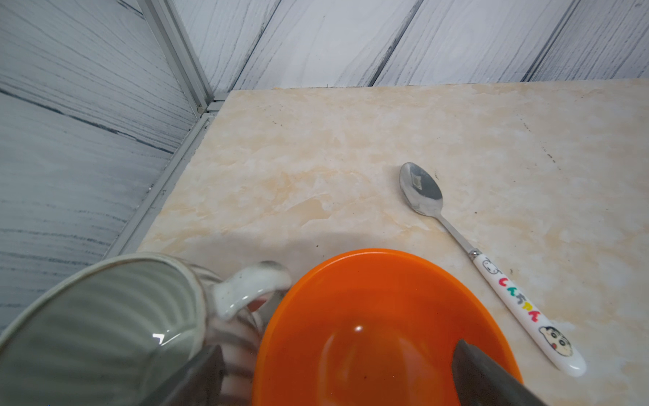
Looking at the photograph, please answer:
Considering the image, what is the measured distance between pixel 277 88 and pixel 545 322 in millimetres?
399

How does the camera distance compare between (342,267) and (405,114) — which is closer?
(342,267)

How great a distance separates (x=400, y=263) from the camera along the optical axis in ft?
0.438

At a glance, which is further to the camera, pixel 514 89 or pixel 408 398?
pixel 514 89

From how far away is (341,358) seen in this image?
0.146 metres

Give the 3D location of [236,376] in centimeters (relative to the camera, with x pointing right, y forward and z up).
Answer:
(-3.8, 10.4, -7.1)

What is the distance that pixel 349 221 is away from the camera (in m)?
0.224

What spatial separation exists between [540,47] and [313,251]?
1.378ft

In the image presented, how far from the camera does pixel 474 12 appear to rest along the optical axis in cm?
32.3

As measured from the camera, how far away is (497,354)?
0.102 m

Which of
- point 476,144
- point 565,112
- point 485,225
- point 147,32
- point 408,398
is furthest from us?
point 147,32

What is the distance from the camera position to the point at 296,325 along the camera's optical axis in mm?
128

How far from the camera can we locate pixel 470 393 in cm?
7.7

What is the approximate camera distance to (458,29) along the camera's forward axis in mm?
334

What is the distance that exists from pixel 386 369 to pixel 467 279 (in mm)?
92

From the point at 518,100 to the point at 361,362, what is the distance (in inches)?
14.92

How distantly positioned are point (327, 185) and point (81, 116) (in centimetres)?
26.8

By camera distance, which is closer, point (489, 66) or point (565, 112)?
point (565, 112)

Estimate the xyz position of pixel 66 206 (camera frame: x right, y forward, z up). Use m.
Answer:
(-0.249, 0.244, -0.004)

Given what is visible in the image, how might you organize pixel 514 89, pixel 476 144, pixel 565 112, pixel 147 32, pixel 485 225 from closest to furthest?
pixel 485 225, pixel 476 144, pixel 565 112, pixel 147 32, pixel 514 89

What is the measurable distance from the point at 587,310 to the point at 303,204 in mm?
230

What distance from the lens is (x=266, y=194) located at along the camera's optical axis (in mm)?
254

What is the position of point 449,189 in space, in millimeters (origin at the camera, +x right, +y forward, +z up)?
(125, 240, 12)
